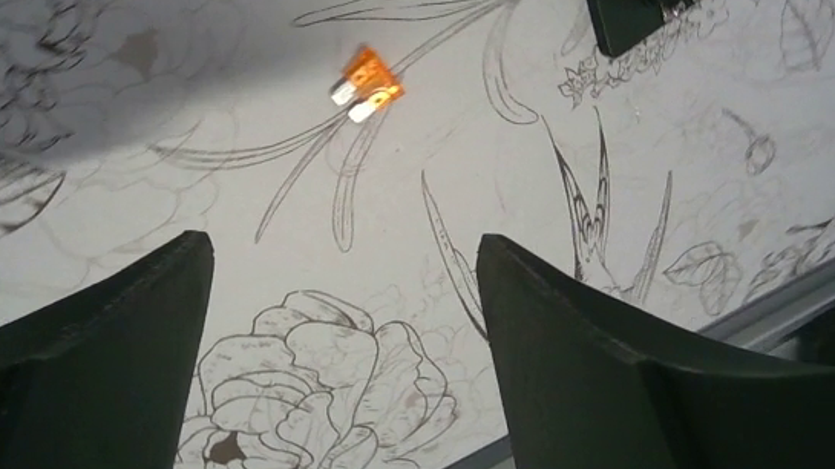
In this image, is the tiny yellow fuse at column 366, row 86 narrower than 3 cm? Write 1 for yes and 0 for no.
1
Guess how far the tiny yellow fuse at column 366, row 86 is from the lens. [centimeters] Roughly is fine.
It's roughly 20 cm from the lens.
